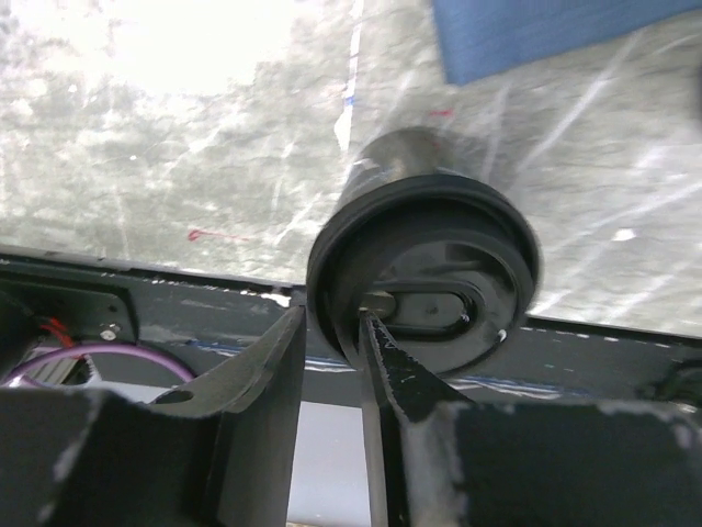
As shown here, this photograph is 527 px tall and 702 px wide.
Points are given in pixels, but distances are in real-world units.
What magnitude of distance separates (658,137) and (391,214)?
171 mm

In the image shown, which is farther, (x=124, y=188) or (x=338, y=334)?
(x=124, y=188)

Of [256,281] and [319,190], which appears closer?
[319,190]

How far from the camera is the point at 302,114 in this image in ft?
0.751

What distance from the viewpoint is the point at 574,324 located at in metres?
0.304

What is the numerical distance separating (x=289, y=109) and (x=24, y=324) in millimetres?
266

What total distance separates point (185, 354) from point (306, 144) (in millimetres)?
210

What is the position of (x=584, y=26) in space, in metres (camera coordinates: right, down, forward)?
(0.102, -0.104, 0.185)

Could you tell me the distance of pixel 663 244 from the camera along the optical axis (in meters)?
0.258

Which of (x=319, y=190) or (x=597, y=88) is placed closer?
(x=597, y=88)

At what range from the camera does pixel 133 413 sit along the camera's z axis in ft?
0.131

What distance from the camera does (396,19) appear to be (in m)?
0.198

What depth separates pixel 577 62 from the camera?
0.202 m

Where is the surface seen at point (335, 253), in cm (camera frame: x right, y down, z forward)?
(-0.5, -0.5, 14.9)

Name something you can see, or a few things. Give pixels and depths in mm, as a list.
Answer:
- lid [422, 270]: 143 mm

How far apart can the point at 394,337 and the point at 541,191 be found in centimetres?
14.2

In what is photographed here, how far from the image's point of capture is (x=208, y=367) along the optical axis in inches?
14.03

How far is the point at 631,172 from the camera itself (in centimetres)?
23.2
